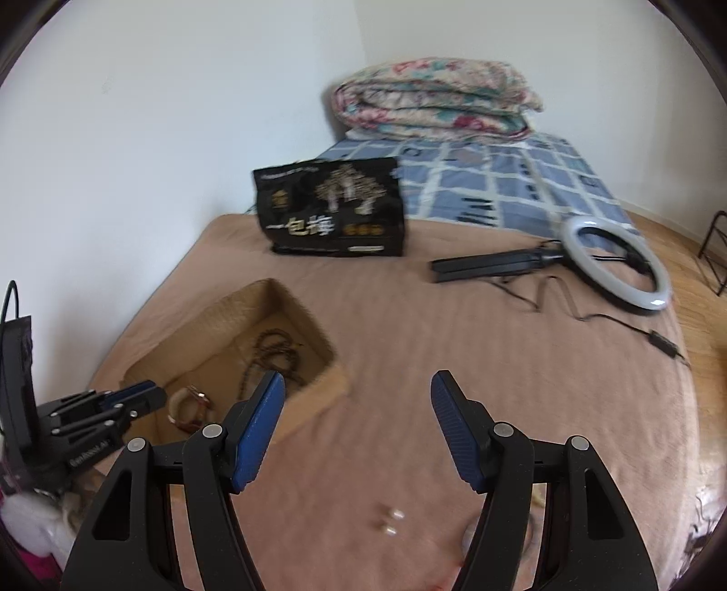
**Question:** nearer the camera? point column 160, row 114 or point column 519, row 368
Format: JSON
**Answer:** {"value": "point column 519, row 368"}

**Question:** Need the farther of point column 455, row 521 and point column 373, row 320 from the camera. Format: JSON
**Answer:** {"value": "point column 373, row 320"}

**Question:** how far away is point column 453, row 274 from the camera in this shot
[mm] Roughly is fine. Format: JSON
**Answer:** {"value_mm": 363}

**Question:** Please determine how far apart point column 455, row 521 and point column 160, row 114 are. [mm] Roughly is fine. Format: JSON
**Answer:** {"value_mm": 782}

